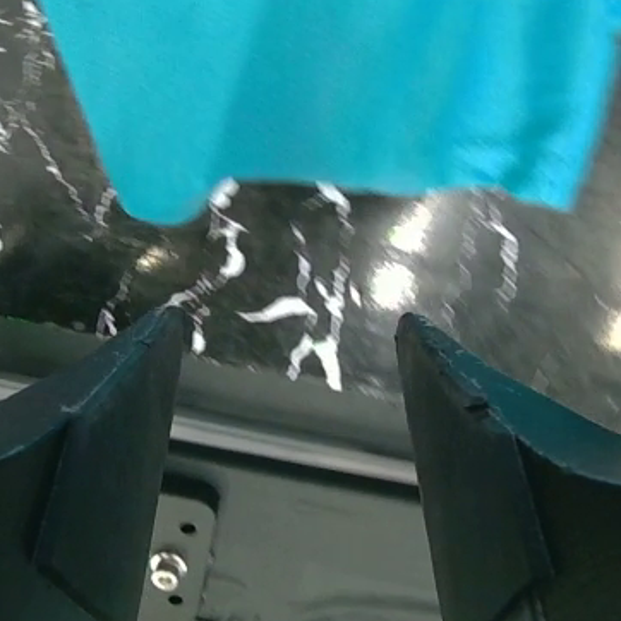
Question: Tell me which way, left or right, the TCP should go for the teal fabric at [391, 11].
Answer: Pretty sure it's right.

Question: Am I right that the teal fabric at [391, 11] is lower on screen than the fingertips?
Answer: No.

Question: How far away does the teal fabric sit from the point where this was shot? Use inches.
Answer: About 6.5 inches.

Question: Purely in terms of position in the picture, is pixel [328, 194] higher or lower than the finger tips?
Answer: Pixel [328, 194] is higher in the picture.

